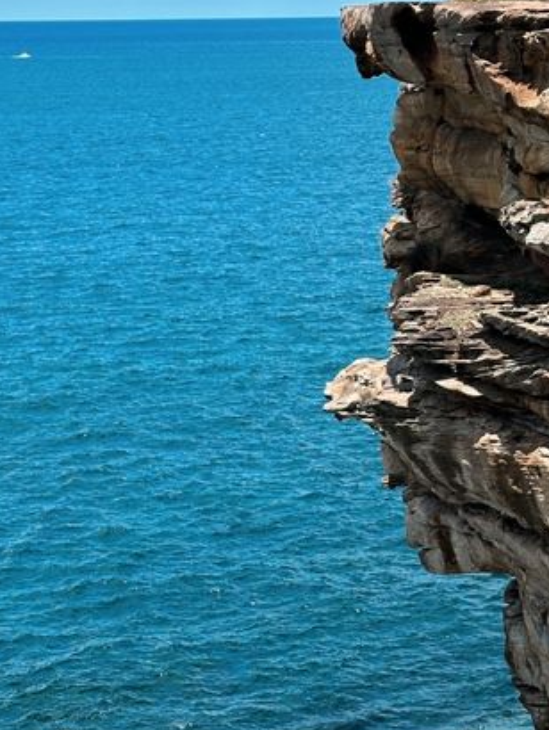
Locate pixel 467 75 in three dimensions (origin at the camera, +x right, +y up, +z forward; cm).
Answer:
(384, 573, 3301)

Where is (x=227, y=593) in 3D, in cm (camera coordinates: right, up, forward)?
(-166, -802, 5694)

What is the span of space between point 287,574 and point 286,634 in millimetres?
4442

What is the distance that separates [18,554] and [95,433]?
46.5ft

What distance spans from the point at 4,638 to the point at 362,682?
478 inches

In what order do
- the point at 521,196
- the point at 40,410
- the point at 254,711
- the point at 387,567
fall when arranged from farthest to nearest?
1. the point at 40,410
2. the point at 387,567
3. the point at 254,711
4. the point at 521,196

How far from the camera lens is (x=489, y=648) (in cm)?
5401

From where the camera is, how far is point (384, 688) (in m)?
51.2

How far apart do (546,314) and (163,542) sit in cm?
3327

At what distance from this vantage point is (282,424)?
7362 centimetres

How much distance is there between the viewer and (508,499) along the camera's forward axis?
31.6 meters

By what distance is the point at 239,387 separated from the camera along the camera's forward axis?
79249 millimetres

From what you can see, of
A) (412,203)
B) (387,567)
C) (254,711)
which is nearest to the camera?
(412,203)

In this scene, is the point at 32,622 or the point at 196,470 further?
the point at 196,470

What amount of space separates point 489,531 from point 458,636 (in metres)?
21.7

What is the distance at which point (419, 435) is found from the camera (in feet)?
112

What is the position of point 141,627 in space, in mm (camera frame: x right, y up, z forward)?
(-4501, -8900, 54954)

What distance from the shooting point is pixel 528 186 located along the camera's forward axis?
31.6m

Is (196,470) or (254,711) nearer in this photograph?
(254,711)

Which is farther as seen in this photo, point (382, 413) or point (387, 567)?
point (387, 567)

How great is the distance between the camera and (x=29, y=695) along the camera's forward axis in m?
50.6

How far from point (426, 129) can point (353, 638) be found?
22.5m

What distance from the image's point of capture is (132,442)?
2849 inches
